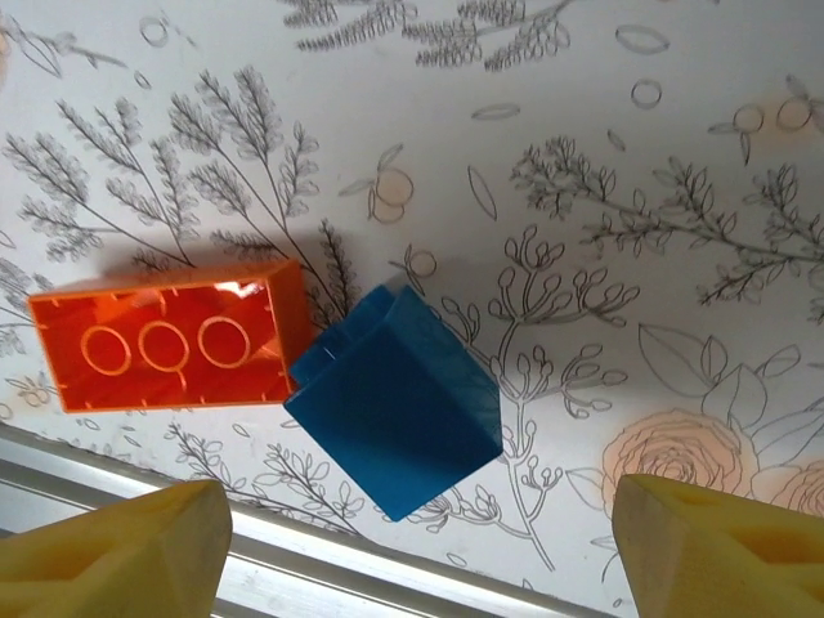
If the red-orange brick at (168,350) should be pushed toward the blue brick at (393,399), do the fingers go on its left or right side in the camera image? -> left
If the image is turned a quarter turn counterclockwise, does the blue brick at (393,399) end up higher or lower than the red-orange brick at (168,350)? -> higher
